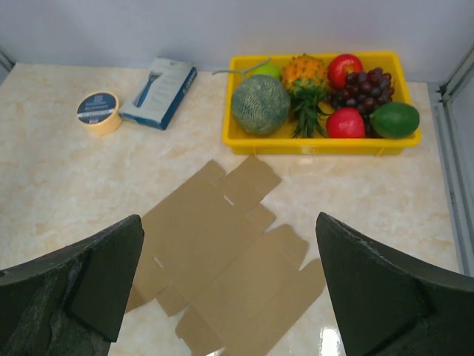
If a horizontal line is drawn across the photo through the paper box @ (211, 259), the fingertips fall above it.
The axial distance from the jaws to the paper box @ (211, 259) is 15 cm.
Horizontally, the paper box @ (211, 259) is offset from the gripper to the left.
